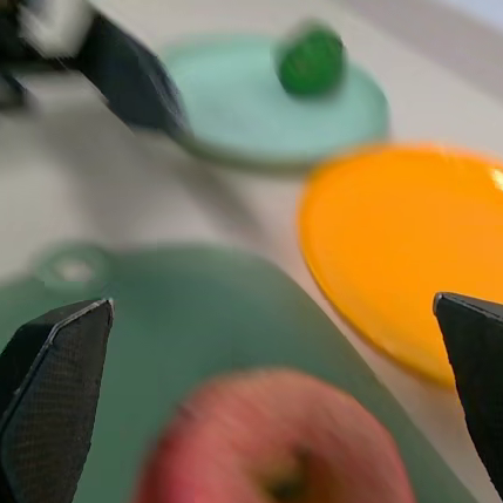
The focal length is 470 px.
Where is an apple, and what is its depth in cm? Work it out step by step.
Pixel: (272, 468)
Edges: (145, 465), (402, 465)
Size in the image = 402 - 145 = 257 px
Actual size: about 6.6 cm
Depth = focal length * actual size / size in the image = 470 * 6.6 / 257 = 12.1 cm
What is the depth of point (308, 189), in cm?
29.0
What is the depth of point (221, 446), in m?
0.116
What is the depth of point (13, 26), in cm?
17.3
